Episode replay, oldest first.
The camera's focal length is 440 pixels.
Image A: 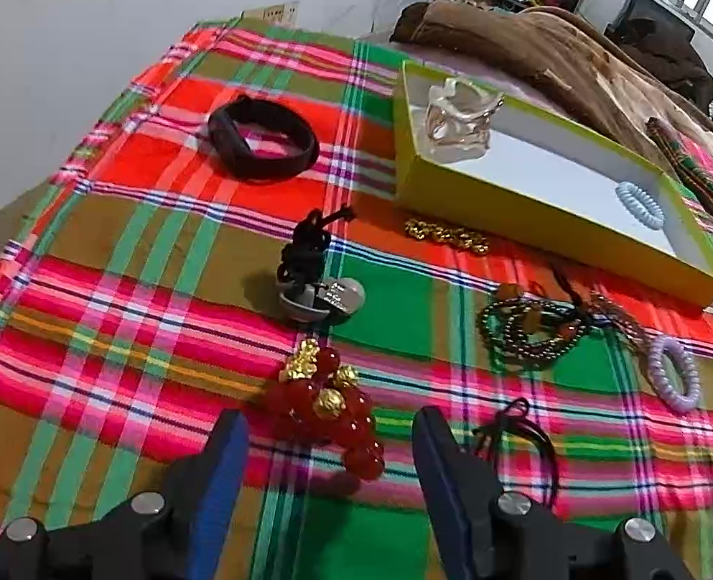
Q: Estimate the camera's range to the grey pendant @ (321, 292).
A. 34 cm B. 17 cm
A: B
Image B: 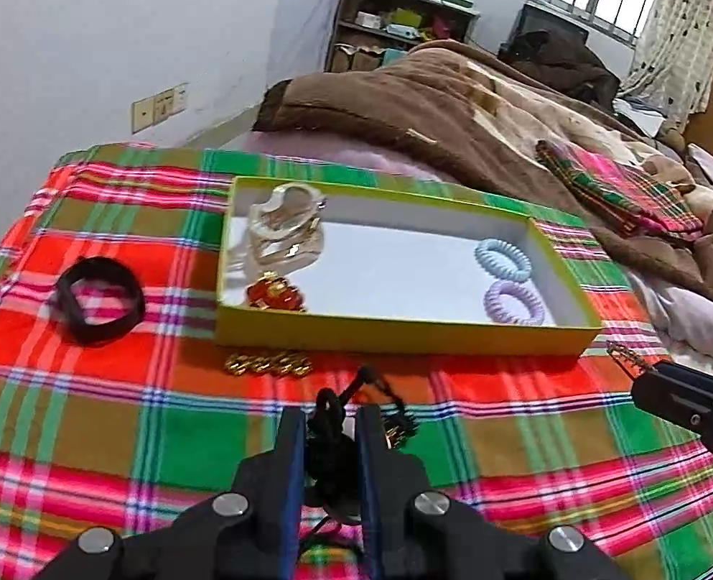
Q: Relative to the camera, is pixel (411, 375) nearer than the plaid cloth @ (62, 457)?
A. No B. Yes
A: A
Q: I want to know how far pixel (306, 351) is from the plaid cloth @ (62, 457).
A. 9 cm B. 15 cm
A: B
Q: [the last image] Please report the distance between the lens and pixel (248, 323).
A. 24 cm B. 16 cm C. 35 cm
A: A
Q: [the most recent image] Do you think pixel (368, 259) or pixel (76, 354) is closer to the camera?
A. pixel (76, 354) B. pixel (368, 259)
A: A
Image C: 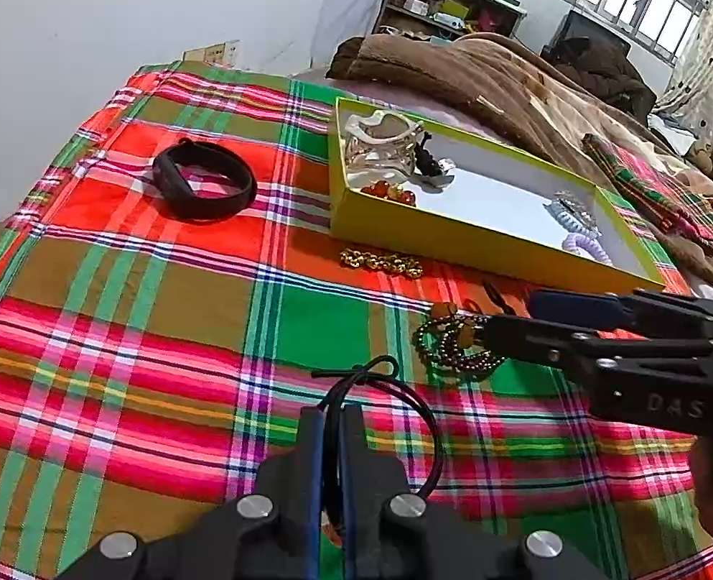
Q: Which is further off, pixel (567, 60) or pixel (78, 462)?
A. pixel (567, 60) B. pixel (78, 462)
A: A
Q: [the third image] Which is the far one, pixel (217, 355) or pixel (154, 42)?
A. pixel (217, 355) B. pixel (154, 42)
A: B
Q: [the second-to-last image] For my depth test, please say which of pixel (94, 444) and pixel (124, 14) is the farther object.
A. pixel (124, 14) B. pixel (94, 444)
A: A
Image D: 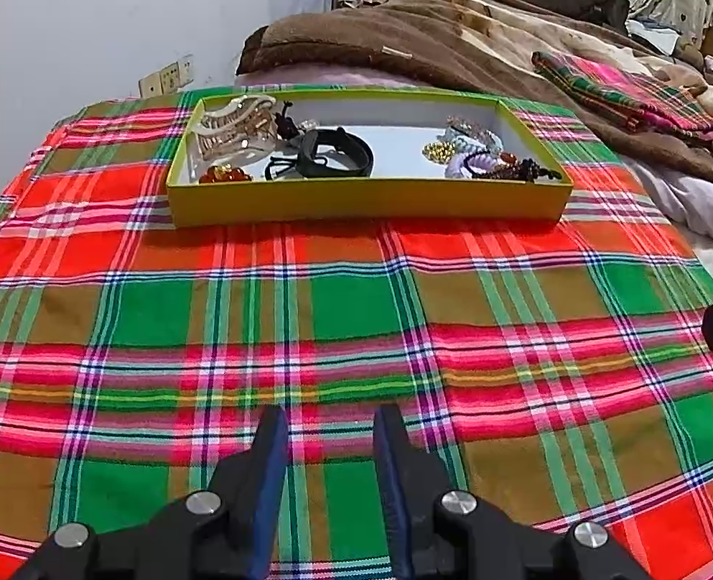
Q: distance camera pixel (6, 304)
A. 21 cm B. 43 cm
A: A
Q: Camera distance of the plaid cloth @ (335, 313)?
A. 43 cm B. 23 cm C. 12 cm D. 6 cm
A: B
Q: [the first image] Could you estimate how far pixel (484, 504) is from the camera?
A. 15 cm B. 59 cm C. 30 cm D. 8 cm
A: D
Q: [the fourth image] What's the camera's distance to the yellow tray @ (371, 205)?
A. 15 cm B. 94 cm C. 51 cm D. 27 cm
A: D
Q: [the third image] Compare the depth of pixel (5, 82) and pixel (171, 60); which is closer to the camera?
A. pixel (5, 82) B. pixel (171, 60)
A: A
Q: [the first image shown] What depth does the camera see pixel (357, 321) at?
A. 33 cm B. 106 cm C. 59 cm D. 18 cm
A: D
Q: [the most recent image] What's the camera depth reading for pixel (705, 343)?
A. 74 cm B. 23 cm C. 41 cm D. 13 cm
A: B
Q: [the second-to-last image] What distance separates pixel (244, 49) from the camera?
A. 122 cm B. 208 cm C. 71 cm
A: A
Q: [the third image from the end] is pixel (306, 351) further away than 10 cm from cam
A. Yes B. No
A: A
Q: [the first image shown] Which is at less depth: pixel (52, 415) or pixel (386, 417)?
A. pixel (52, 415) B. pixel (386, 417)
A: A
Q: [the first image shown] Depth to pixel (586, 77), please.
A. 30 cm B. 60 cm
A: B
